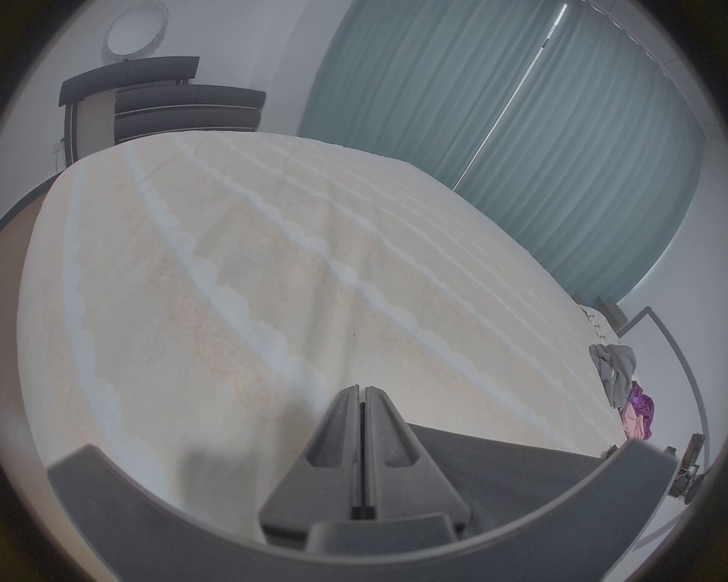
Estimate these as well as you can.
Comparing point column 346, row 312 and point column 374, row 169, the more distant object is point column 374, row 169.
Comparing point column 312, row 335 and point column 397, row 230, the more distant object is point column 397, row 230.
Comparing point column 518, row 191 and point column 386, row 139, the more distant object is point column 386, row 139.
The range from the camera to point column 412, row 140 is 130 cm.
